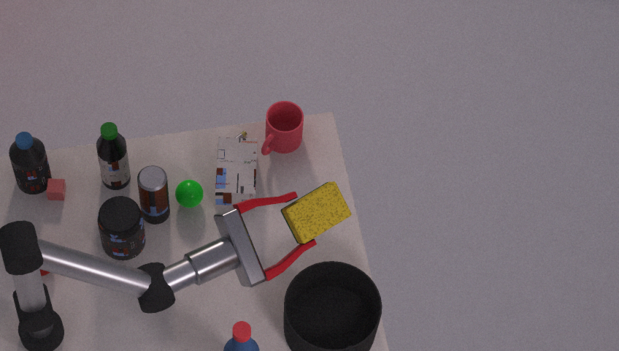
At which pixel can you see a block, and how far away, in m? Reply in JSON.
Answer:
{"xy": [55, 189], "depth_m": 2.464}

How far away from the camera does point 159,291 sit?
2.169 meters

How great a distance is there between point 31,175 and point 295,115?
0.509 meters

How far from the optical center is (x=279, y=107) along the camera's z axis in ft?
8.348

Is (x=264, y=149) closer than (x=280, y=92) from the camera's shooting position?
Yes

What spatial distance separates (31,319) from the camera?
2217 mm

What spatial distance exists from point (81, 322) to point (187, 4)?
1.609 metres

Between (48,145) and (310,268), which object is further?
(48,145)

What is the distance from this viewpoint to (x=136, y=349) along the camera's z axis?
2348 millimetres

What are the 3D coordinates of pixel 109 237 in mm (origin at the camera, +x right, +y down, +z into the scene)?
(-354, 109, 2355)

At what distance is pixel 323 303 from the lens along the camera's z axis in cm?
240.5

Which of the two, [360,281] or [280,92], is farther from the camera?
[280,92]

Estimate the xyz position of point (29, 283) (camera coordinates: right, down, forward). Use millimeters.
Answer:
(-446, 172, 2126)

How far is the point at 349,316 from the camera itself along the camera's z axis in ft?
7.856

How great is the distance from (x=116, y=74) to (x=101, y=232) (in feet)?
4.477

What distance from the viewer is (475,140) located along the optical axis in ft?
11.861

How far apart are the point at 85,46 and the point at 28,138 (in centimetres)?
136.2

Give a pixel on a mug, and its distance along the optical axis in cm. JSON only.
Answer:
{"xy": [283, 128], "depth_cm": 258.6}

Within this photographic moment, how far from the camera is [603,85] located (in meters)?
3.726
